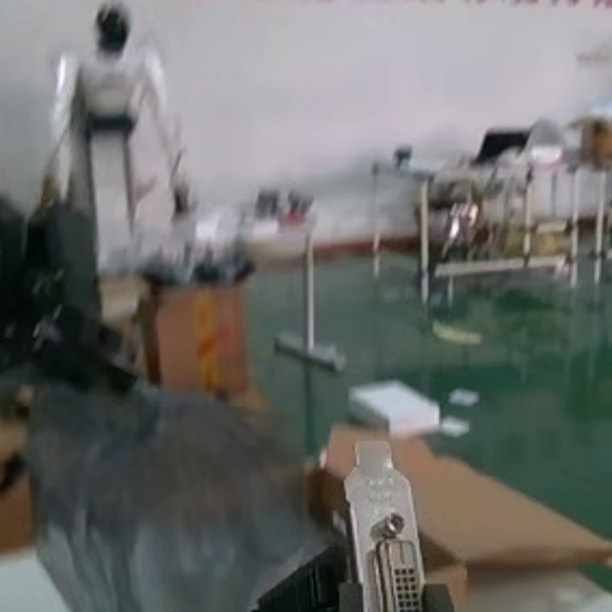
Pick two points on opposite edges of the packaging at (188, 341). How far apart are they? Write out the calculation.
True size ~ 25.7 cm
Edges: (143, 344), (245, 338)
Size in the image = sqrt((245 - 143)**2 + (344 - 338)**2) = 102 px
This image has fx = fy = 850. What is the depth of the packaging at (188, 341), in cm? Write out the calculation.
Distance from the camera = focal length * true size / size in the image = 850 * 25.7 / 102 = 214.2 cm
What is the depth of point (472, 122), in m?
5.355
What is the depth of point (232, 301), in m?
2.132
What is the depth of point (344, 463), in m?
0.857
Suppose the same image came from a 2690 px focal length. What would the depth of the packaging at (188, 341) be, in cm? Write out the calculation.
Distance from the camera = focal length * true size / size in the image = 2690 * 25.7 / 102 = 677.8 cm
